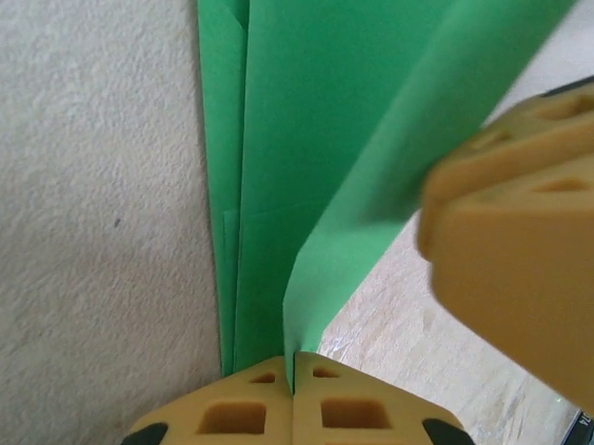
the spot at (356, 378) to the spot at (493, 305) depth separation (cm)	2.6
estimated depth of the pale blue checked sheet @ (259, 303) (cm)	Pale blue checked sheet not found
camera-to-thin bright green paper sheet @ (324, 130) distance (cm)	7.3
